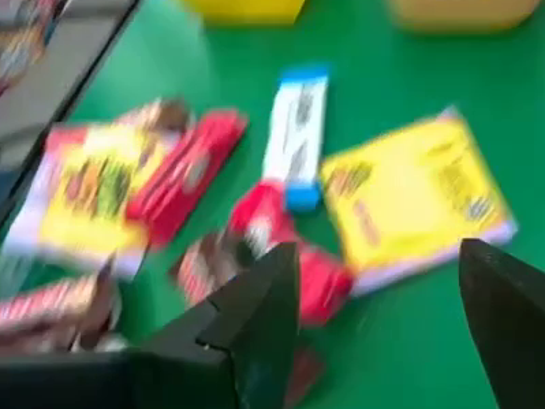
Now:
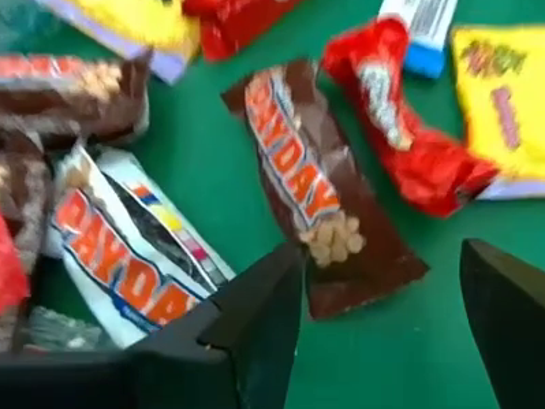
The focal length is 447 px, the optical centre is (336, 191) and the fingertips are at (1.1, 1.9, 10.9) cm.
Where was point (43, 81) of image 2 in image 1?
[42, 309]
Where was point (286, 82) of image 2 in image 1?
[200, 253]
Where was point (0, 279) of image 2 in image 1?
out of view
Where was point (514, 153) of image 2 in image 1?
[377, 247]
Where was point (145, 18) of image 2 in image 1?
[102, 236]
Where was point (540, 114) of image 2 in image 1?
[392, 208]
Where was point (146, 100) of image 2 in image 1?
[118, 293]
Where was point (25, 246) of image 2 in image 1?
out of view
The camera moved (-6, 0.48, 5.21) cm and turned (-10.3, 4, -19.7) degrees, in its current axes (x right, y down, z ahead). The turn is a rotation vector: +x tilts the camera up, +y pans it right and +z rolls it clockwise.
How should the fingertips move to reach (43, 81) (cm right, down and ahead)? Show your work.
Match in image 1: (42, 309)
Lens distortion: small
Without the rotation = (42, 309) rotated by (10.3, -4, 19.7) degrees = (-11, 117)
Parallax in x = -11 - 43 = -54 px
Pixels from centre = -11 - 336 = -347 px
Depth = (focal length · move right - pixels from centre · move ahead) / parallax = (447 · (-6) - (-347) · 5.21) / (-54) = (-2682 - (-1807.87)) / (-54) = -874.13 / (-54) = 16.2 cm
Right of the camera ≈ -10.8 cm
Down from the camera ≈ -4.0 cm
Offset = (right, down, depth) - fingertips = (-10.8, -4.0, 16.2) - (1.1, 1.9, 10.9) = (-11.9, -5.9, 5.3) cm
Between the fingers? no
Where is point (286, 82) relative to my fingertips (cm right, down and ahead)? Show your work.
Match in image 1: (200, 253)
Lens distortion: small
Without the rotation = (200, 253) rotated by (10.3, -4, 19.7) degrees = (166, 118)
Parallax in x = 166 - 286 = -120 px
Pixels from centre = 166 - 336 = -170 px
Depth = (focal length · move right - pixels from centre · move ahead) / parallax = (447 · (-6) - (-170) · 5.21) / (-120) = (-2682 - (-885.7)) / (-120) = -1796.3 / (-120) = 15.0 cm
Right of the camera = (x - centre x) · depth / focal length = (286 - 336) · 15.0 / 447 = -1.7 cm
Down from the camera = (y - centre y) · depth / focal length = (82 - 191) · 15.0 / 447 = -3.7 cm
Offset = (right, down, depth) - fingertips = (-1.7, -3.7, 15.0) - (1.1, 1.9, 10.9) = (-2.8, -5.6, 4.1) cm
Between the fingers? no
